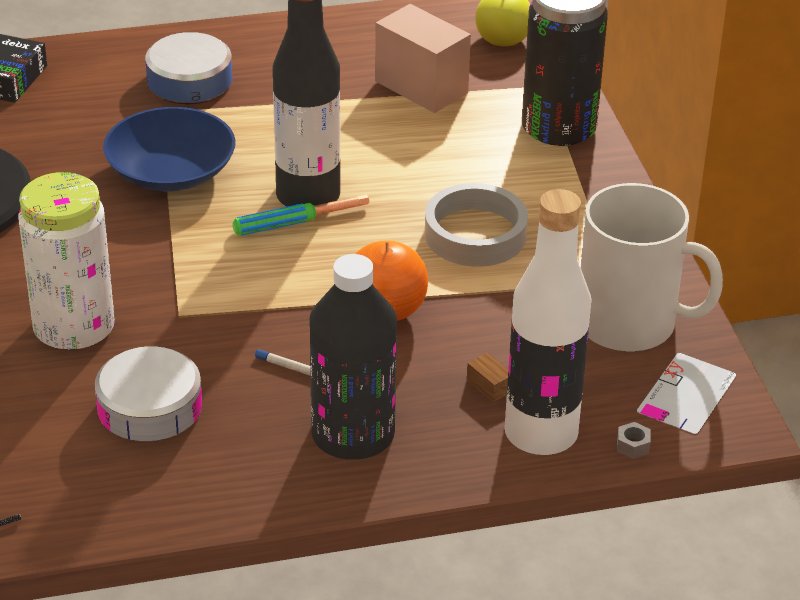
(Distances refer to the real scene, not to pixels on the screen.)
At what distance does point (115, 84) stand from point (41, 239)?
1.396 ft

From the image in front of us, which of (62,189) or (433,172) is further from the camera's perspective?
(433,172)

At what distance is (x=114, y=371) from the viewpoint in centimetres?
163.1

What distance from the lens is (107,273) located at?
1680 mm

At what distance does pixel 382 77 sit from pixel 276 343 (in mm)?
403

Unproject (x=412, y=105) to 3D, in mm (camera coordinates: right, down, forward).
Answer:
(12, -192, 1991)

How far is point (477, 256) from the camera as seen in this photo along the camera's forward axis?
70.42 inches

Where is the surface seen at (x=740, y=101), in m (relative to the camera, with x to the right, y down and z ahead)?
(0.471, -0.275, 2.791)

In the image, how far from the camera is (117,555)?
1.523m

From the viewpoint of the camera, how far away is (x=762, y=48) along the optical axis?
8.993 feet

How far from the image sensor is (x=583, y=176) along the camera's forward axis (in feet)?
6.259

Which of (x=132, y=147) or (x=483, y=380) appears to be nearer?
(x=483, y=380)

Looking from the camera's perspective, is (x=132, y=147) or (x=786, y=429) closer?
(x=786, y=429)

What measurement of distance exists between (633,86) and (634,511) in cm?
71.7

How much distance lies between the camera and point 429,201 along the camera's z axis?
1.829m

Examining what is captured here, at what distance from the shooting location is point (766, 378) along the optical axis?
9.740 ft

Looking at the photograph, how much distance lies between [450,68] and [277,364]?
0.421 m
